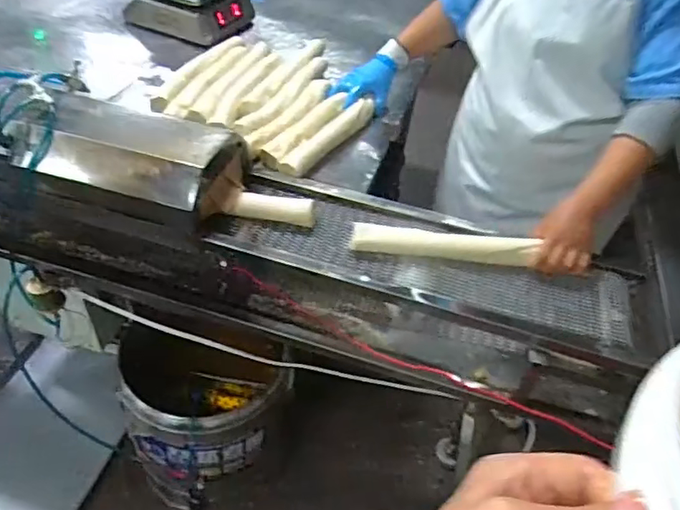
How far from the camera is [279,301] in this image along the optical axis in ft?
3.54

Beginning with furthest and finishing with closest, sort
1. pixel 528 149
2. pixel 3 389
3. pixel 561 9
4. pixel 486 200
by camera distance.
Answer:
pixel 3 389 > pixel 486 200 > pixel 528 149 > pixel 561 9

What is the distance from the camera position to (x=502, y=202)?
1.16m

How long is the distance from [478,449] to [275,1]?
1.47 meters

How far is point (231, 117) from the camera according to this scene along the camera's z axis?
43.66 inches

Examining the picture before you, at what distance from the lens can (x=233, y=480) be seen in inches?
53.05

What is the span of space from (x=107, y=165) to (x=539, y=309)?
2.397 feet

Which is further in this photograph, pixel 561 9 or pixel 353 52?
pixel 353 52

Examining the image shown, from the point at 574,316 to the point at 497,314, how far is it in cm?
12.1

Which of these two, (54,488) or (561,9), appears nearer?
(561,9)

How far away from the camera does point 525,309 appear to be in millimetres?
880

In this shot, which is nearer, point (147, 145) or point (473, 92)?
point (147, 145)

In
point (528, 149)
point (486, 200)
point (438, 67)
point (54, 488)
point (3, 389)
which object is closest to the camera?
point (528, 149)

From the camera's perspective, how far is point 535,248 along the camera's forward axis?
0.89 m

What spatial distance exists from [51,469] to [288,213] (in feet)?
3.20

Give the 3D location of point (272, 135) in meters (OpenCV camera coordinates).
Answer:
(-0.129, -0.231, 1.074)

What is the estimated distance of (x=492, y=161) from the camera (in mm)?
1125

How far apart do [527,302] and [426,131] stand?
1302mm

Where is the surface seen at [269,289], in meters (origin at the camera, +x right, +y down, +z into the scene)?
(-0.135, 0.067, 1.075)

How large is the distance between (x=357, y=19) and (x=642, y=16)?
94.9cm

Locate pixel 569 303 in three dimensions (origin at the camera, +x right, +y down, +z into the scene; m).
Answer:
(0.369, 0.078, 0.898)

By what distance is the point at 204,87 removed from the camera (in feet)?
3.97

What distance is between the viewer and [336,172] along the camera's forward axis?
1.10 m
